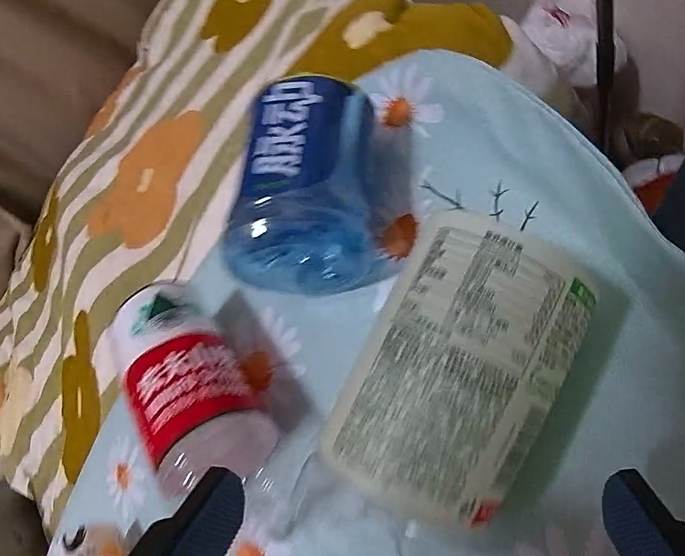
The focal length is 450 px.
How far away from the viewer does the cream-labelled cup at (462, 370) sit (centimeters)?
~11 cm
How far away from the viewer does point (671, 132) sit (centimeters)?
~51 cm
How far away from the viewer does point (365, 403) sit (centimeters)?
~12 cm
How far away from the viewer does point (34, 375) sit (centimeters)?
~87 cm
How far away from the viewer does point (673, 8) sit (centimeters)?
~36 cm
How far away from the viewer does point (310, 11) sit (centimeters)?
~58 cm
